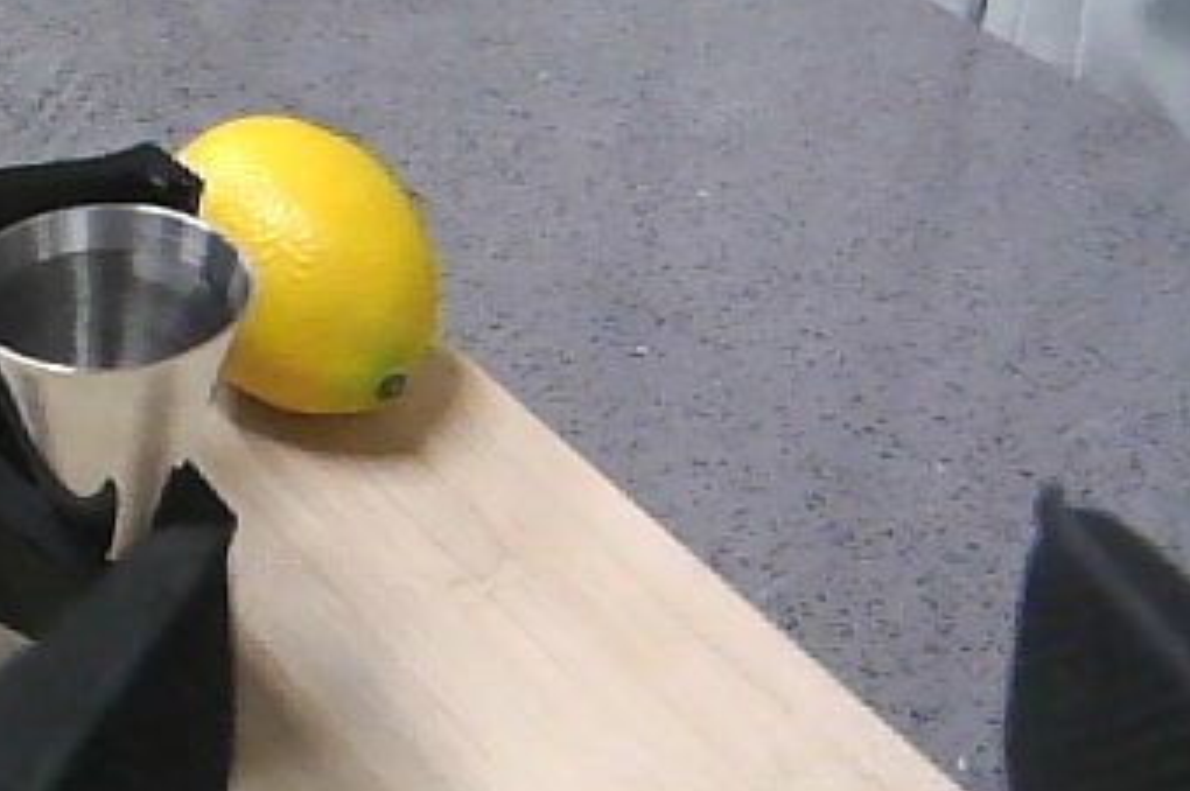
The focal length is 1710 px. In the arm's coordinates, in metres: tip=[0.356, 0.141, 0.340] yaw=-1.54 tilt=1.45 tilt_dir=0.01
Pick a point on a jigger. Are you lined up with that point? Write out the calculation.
Jigger: at (103, 313)
Where the gripper would land if lowered vertically: below the picture
Error right in the picture ≈ -0.084 m
Error up in the picture ≈ 0.165 m
Picture right, in the arm's axes = (cos(yaw), sin(yaw)) = (cos(-1.54), sin(-1.54)) = (0.031, -1.000)
Picture up, in the arm's axes = (-sin(yaw), cos(yaw)) = (1.000, 0.031)
Move = error right × picture right + error up × picture up = -0.084 × (0.031, -1.000) + 0.165 × (1.000, 0.031) = (0.162, 0.089) m
Goal = tip + move = (0.356, 0.141) + (0.162, 0.089) = (0.518, 0.230) m
Distance to move = √(0.162² + 0.089²) = 0.185 m
Lined up (within 0.02 m)? 0.185 ≥ 0.02, so no
